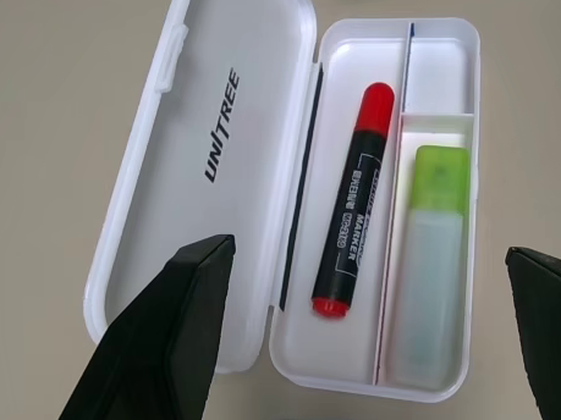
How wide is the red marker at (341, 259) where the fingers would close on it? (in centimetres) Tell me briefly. Around 1.7 cm across.
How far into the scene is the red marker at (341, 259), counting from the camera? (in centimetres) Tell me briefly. It's roughly 22.2 cm from the lens.
